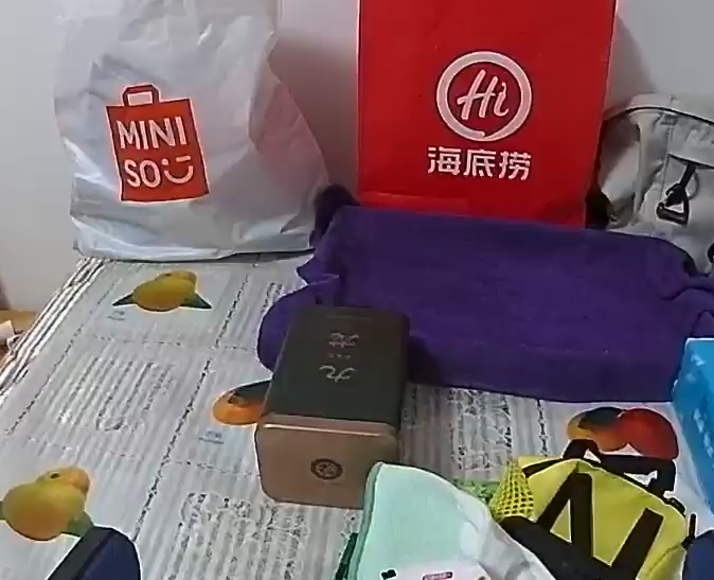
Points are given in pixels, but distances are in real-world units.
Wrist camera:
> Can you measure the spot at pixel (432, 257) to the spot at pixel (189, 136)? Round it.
The distance is about 0.25 m.
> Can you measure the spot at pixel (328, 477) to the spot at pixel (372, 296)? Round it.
The distance is about 0.23 m.
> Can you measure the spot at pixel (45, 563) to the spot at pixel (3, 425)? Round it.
The distance is about 0.13 m.
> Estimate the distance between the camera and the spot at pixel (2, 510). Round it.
The depth is 0.35 m.
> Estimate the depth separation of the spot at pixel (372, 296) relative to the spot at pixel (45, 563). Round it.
That's about 0.24 m.
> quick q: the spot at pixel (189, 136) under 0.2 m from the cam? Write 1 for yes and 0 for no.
0
